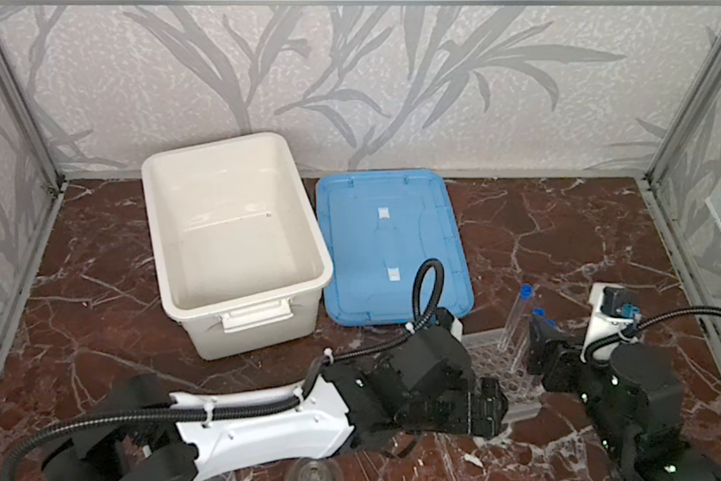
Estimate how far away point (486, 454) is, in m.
0.892
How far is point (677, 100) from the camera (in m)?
1.155
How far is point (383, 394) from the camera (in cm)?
65.3
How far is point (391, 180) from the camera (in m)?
1.225
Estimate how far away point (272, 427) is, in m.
0.532
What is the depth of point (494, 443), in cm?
90.3
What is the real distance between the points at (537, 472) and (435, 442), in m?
0.143
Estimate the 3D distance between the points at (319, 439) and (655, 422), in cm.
32.6
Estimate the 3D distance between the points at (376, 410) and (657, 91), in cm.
86.9
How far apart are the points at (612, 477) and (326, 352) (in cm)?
30.8
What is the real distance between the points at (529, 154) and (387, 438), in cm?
80.4
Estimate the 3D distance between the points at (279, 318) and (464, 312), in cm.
33.3
